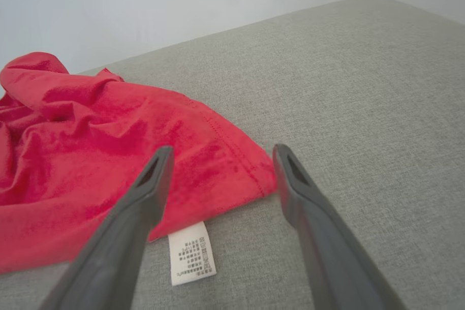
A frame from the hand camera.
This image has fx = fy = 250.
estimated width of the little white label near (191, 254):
2.6cm
